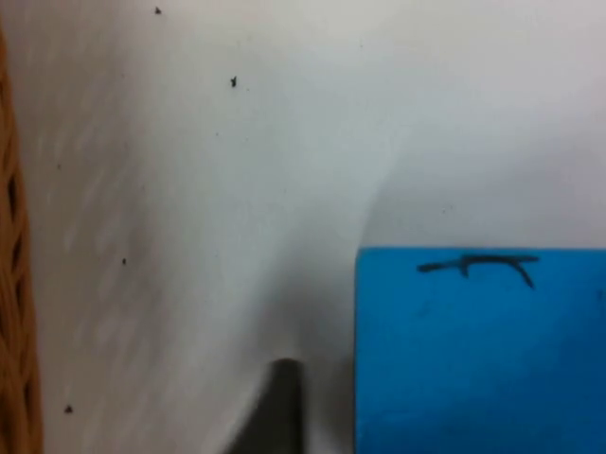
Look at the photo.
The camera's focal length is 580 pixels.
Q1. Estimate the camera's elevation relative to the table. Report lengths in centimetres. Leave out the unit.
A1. 14.1

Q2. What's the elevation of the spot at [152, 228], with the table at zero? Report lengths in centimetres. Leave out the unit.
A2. 0.0

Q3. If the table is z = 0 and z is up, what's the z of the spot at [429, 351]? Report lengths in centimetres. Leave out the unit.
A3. 5.3

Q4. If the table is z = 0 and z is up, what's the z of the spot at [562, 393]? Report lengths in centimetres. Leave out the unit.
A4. 5.2

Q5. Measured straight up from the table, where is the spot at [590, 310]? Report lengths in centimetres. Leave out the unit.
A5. 5.1

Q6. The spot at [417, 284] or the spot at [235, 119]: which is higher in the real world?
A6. spot at [417, 284]

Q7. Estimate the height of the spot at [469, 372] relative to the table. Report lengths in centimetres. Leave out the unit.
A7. 5.2

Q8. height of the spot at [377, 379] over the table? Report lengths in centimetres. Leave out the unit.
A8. 5.3

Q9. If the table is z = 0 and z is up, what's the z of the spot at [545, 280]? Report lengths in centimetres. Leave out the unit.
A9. 5.1

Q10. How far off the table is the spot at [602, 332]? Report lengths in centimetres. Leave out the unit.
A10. 5.1

